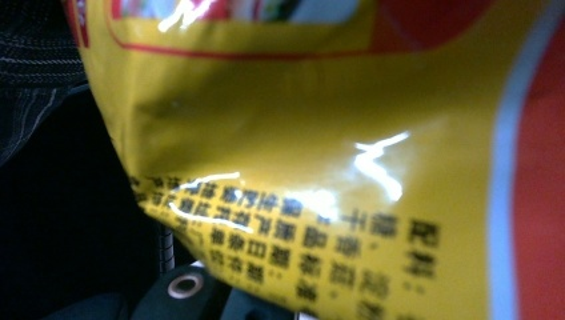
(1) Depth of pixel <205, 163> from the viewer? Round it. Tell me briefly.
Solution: Pixel <205, 163> appears at a camera distance of 0.06 m.
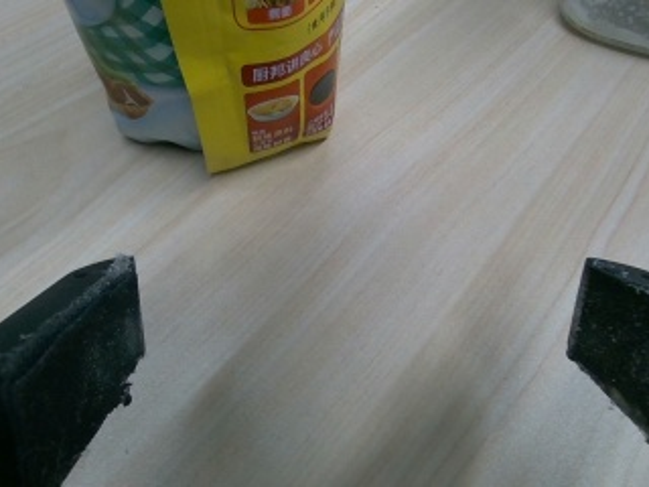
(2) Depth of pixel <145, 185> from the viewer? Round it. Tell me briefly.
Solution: Pixel <145, 185> appears at a camera distance of 0.15 m.
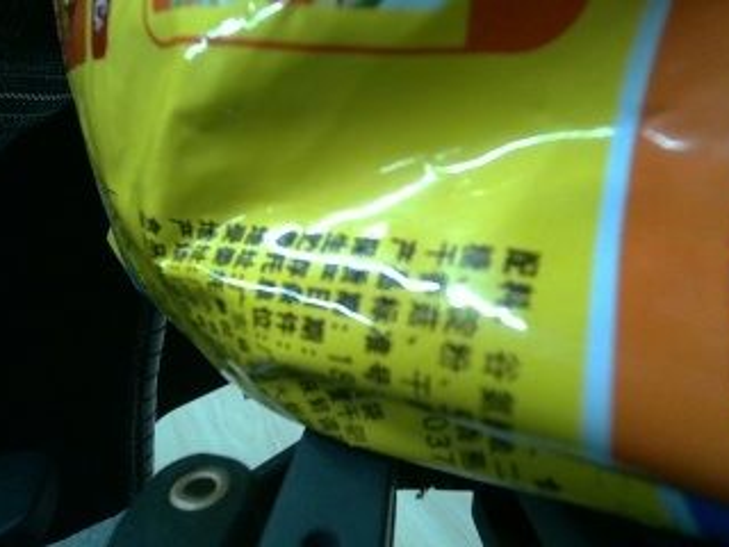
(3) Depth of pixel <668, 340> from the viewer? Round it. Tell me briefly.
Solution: Pixel <668, 340> appears at a camera distance of 0.04 m.
